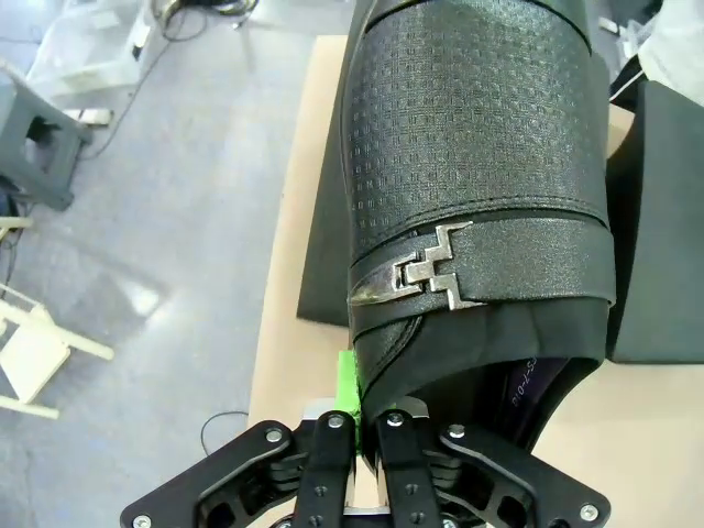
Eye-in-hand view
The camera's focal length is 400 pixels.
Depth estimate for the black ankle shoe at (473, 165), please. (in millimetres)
~97 mm
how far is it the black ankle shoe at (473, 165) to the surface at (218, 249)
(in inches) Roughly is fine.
~47 in
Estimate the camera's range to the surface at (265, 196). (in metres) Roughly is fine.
~1.23 m
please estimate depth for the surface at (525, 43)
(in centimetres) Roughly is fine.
~9 cm
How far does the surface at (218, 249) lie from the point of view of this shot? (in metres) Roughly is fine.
~1.21 m
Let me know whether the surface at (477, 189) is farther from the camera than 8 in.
No
